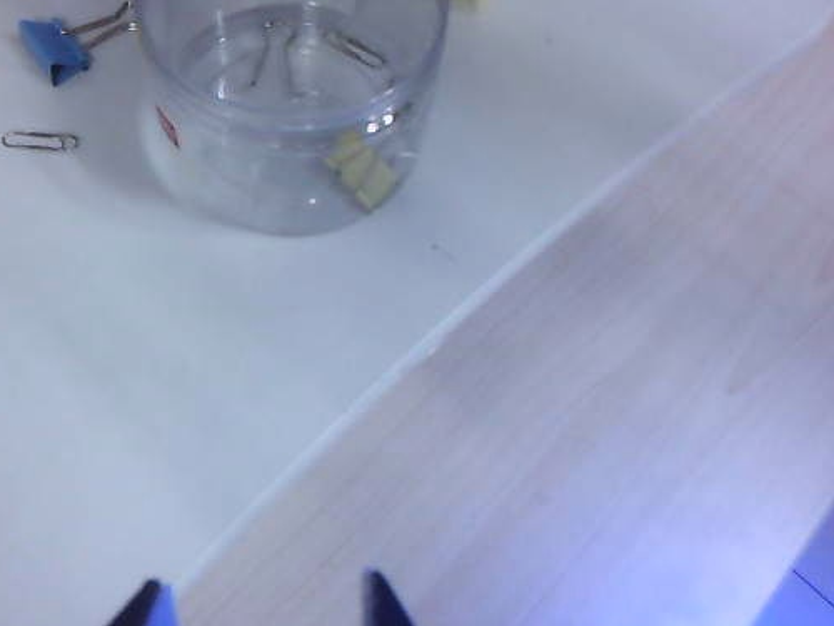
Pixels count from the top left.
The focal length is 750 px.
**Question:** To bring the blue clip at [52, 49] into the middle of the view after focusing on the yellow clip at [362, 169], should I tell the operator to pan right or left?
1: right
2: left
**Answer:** 2

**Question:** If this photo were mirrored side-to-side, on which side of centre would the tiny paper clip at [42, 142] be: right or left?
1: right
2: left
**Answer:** 1

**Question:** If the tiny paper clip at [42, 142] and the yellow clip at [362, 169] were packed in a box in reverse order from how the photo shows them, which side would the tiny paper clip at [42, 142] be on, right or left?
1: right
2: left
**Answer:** 1

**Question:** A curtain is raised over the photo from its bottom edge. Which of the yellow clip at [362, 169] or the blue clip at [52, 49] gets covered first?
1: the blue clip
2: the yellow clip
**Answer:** 2

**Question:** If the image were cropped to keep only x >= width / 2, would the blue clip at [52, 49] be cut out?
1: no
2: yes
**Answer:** 2

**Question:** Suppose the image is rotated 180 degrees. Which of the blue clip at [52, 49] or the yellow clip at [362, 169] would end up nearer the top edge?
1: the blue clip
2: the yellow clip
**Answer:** 2

